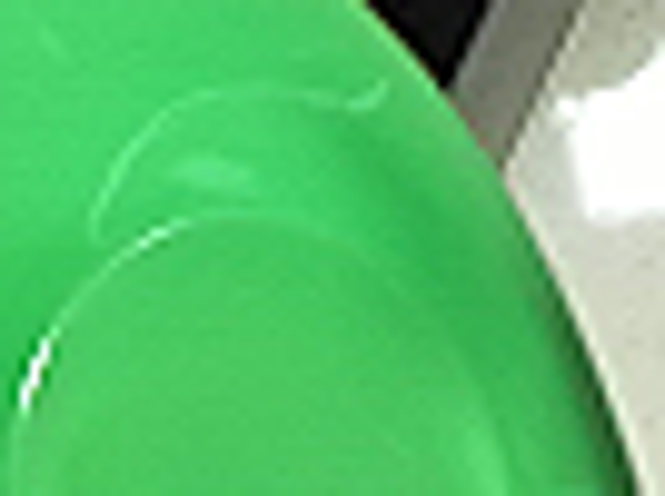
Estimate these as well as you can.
| the green bowl @ <84, 322> camera depth (cm) | 19.5 |
| the spot at <183, 203> to the green bowl @ <84, 322> straight line (cm) | 3.5 |
| the spot at <133, 441> camera range (cm) | 19.1 |
| Distance (the spot at <501, 262>, the spot at <213, 114>) (cm) | 7.0 |
| viewer distance to the spot at <421, 272> (cm) | 14.6 |
| closer: the spot at <183, 203> or the spot at <501, 262> | spot at <501, 262> |
| sensor-to-spot at <213, 114> distance (cm) | 16.9 |
| the spot at <282, 381> depth (from camera) (cm) | 17.7 |
